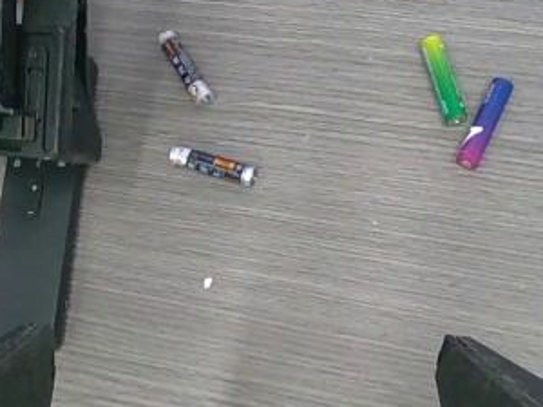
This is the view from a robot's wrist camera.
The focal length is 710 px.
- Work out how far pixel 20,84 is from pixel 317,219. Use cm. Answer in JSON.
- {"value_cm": 14}
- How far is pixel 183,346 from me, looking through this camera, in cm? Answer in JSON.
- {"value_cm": 32}
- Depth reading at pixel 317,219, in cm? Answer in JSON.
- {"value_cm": 33}
